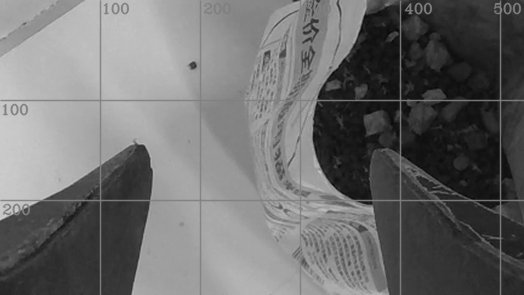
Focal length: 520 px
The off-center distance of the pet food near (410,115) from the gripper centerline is one hundred twenty-two millimetres right.
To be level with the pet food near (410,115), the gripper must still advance one hundred seventy-five millimetres.
